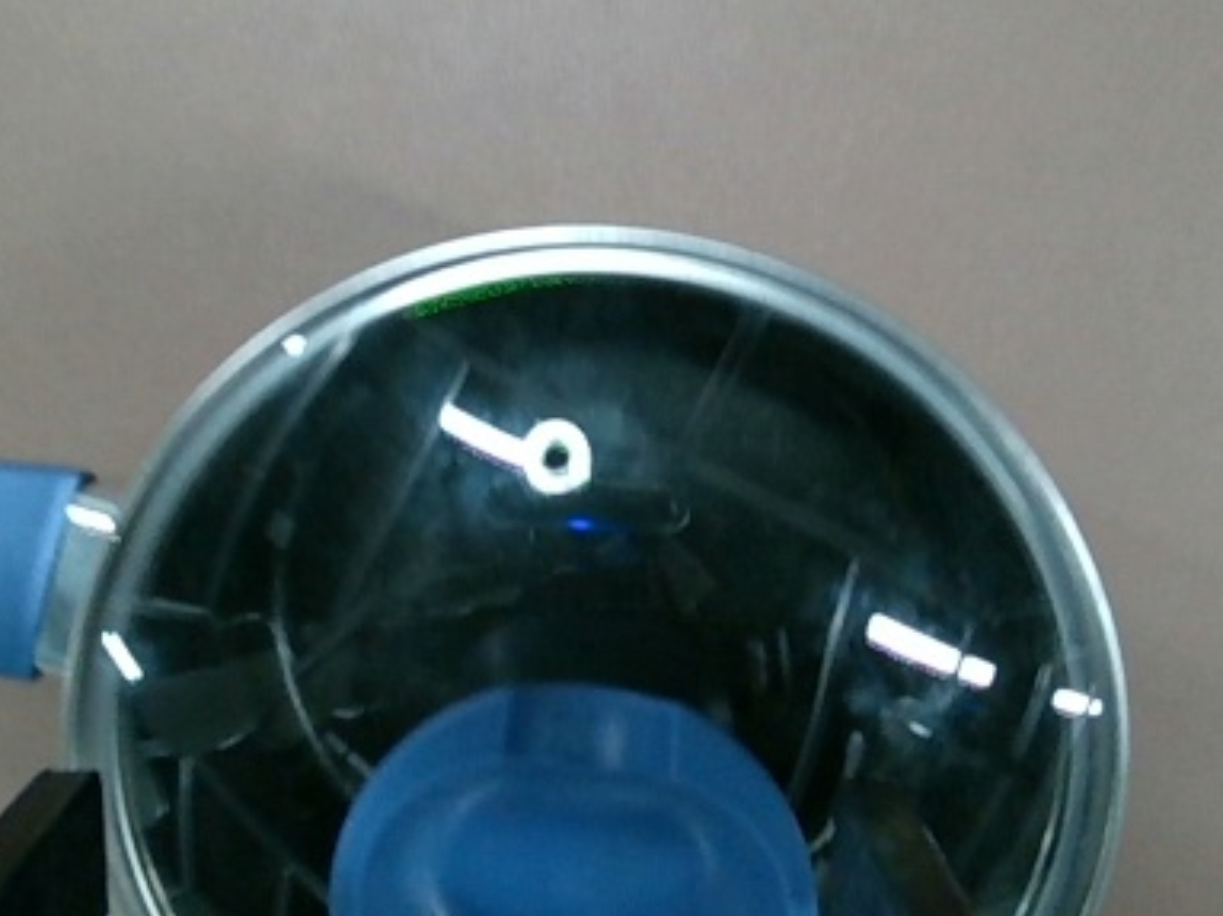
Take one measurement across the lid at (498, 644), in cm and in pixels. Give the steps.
Real size ≈ 16.2 cm
Edge pixels: (75, 736), (1070, 520)
Size in pixels = sqrt((1070 - 75)^2 + (736 - 520)^2) = 1018 px
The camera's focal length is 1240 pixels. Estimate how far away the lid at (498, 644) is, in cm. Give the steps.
Depth = focal length * real size / size in pixels = 1240 * 16.2 / 1018 = 19.7 cm
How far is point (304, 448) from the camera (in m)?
0.200
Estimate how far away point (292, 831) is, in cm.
20.9
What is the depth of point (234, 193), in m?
0.282
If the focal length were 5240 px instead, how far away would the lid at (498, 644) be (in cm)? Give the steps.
Depth = focal length * real size / size in pixels = 5240 * 16.2 / 1018 = 83.4 cm
